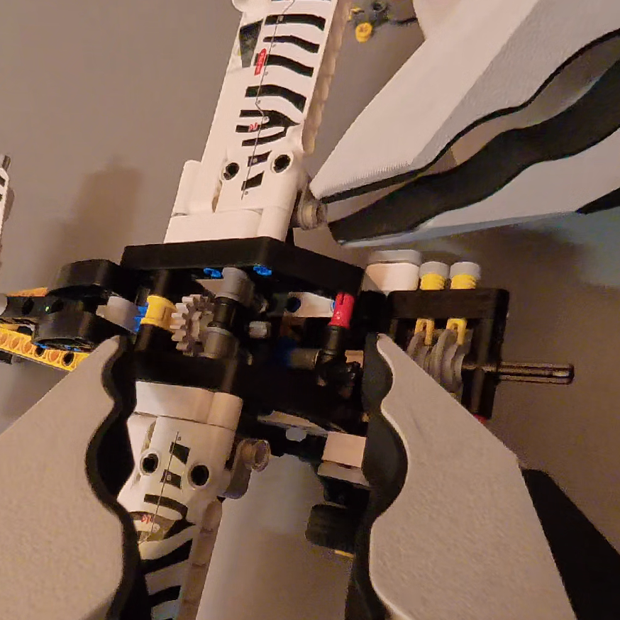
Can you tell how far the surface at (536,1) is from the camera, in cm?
13.0 centimeters
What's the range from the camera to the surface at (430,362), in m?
0.147 meters
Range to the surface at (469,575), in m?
0.072 meters
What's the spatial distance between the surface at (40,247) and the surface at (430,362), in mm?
215 millimeters
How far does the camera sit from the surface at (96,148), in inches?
11.7 inches
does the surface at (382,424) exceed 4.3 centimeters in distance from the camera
yes
